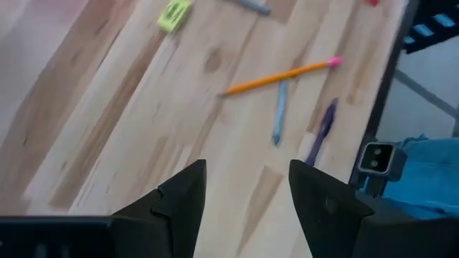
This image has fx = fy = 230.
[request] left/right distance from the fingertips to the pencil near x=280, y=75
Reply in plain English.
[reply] Estimate: 2.1 inches to the right.
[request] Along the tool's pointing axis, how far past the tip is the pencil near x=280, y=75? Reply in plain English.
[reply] 8.7 inches.
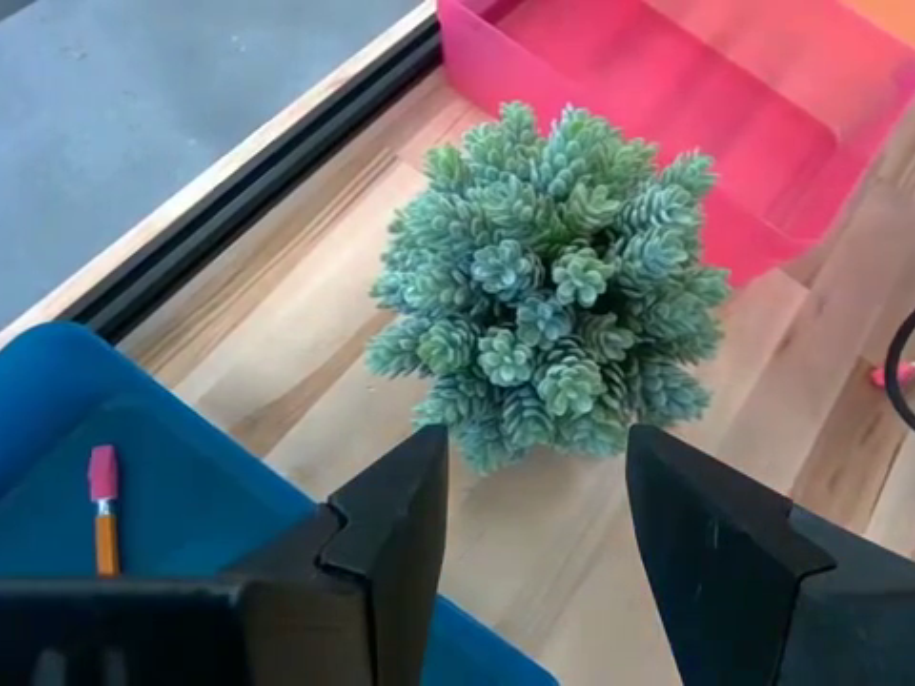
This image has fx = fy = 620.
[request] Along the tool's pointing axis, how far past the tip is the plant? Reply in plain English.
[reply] 4.1 inches.
